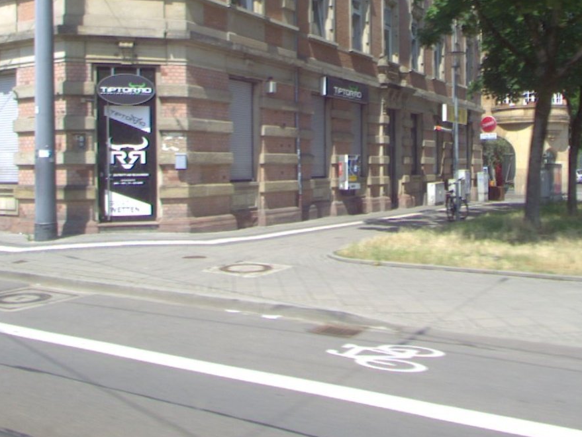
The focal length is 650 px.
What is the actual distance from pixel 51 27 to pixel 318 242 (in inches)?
255

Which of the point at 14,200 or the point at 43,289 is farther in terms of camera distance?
the point at 14,200

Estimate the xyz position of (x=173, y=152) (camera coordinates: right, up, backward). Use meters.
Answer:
(-2.47, 1.32, -13.54)

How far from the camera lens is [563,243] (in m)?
12.1

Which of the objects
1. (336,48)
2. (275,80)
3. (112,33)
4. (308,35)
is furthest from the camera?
(336,48)

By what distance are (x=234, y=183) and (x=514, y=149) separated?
101 feet

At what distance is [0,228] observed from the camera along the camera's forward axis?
14.4 m

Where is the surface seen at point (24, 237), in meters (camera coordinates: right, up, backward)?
(-5.30, -0.36, -13.01)

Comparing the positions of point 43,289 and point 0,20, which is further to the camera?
point 0,20

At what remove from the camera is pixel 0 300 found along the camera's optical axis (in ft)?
27.0

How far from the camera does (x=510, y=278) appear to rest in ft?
28.9

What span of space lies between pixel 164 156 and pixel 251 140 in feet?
10.2

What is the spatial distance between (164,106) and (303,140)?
543 cm

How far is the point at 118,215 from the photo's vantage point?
13.7m

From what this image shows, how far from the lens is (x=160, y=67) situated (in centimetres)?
1343

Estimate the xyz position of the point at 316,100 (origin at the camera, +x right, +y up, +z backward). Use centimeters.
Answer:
(75, 337, -1913)

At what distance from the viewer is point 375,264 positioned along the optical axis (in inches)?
387

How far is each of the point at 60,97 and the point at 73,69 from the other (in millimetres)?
609

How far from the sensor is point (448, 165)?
1133 inches

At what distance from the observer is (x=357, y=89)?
20271mm

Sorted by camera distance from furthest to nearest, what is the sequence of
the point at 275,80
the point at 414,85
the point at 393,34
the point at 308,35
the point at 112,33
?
the point at 414,85, the point at 393,34, the point at 308,35, the point at 275,80, the point at 112,33

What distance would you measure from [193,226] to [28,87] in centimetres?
444
